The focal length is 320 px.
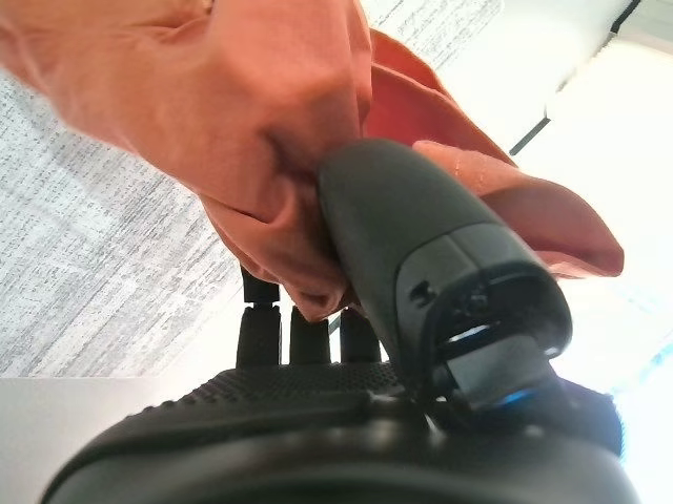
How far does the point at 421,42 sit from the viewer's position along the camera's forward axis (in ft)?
3.03

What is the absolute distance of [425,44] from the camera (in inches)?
36.91

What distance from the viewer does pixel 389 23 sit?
832mm

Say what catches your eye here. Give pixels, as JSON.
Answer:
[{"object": "cloth", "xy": [242, 135]}]

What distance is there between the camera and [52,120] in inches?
22.75
